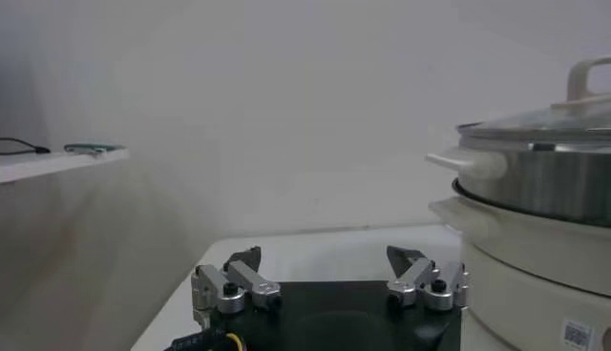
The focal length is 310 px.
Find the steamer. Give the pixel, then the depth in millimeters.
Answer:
[535,238], 267 millimeters

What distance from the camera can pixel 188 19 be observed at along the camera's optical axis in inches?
24.07

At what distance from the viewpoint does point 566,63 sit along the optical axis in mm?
608

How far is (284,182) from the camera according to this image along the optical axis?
66.3cm

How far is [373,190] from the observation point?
666 millimetres

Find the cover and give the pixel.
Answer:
(544, 119)

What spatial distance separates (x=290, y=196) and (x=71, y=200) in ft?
1.552

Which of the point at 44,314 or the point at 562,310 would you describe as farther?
the point at 44,314

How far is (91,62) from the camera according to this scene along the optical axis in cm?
62.7

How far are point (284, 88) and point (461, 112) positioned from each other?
1.191 feet

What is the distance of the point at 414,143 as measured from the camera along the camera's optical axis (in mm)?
649

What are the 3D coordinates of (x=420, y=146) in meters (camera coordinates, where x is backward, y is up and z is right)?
(-0.650, 0.067, 0.233)

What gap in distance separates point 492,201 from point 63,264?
83.6cm

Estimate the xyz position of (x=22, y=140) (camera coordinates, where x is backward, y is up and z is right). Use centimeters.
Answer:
(-64.9, 7.9, -59.8)

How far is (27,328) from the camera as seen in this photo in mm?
712

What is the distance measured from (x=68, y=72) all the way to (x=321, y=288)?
73.0 centimetres

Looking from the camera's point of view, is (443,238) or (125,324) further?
(125,324)

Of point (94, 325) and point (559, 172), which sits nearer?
point (559, 172)

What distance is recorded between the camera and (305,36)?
61.3 cm
